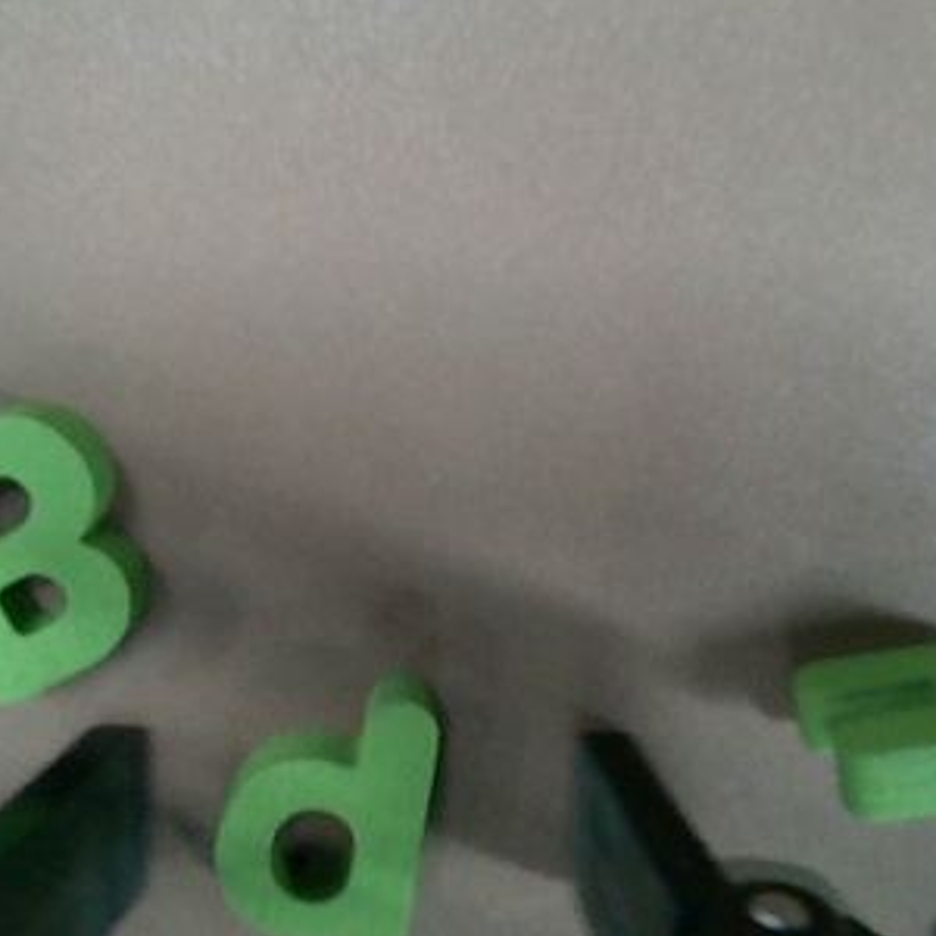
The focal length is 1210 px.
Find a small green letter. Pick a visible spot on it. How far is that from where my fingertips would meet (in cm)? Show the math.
Where the fingertips would meet: pixel (358, 807), depth ≈ 16.4 cm
Small green letter: pixel (322, 812), depth ≈ 15.0 cm
Forward = object depth - fingertip depth = 15.0 - 16.4 = -1.4 cm
Right of the fingertips ≈ -0.4 cm
Down from the fingertips ≈ -0.5 cm
Straight-line distance = √(forward² + right² + down²) = √((-1.4)² + (-0.4)² + (-0.5)²) = 1.5 cm
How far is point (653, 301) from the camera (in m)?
0.140
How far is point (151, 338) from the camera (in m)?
0.140
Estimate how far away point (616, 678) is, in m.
0.147
